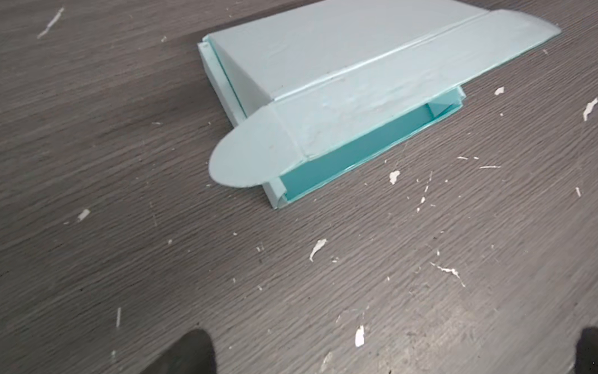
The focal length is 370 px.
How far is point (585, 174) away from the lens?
0.304m

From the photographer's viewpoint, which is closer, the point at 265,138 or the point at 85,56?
the point at 265,138

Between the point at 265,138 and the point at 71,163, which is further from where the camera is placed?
the point at 71,163

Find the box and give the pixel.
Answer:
[339,75]

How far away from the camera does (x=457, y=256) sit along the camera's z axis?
27.2cm

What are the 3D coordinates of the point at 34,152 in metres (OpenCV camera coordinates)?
(-0.143, -0.021, 0.250)

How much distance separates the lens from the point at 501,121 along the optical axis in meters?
0.301

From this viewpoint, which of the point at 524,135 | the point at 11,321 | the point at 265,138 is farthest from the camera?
the point at 524,135

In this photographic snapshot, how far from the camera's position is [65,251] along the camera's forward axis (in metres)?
0.242

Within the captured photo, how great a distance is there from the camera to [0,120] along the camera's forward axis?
251 millimetres

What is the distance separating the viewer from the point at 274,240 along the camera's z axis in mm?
257

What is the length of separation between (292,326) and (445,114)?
0.603 feet

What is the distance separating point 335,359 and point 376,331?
3.1 cm

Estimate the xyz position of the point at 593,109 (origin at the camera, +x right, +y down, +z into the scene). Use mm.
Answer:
(299, -72, 321)

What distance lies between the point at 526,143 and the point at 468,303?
144 mm

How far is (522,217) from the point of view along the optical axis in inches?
11.26

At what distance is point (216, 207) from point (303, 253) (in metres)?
0.061

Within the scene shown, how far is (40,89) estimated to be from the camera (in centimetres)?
25.7
